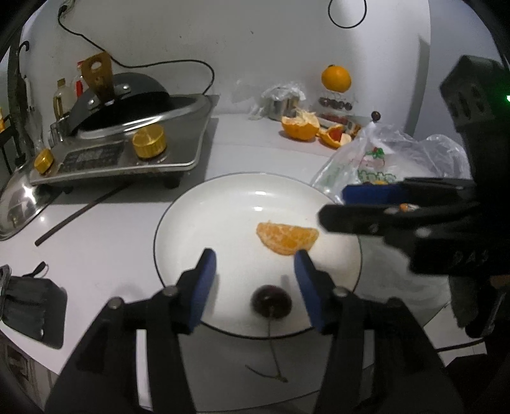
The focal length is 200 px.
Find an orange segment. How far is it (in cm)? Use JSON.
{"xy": [284, 239], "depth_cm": 16.6}
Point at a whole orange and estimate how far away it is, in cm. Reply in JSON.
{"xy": [335, 78], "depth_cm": 45.2}
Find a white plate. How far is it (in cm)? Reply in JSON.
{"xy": [220, 213], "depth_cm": 21.1}
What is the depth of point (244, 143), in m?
0.403
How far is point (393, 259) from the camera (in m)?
0.180
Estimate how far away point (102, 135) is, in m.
0.220
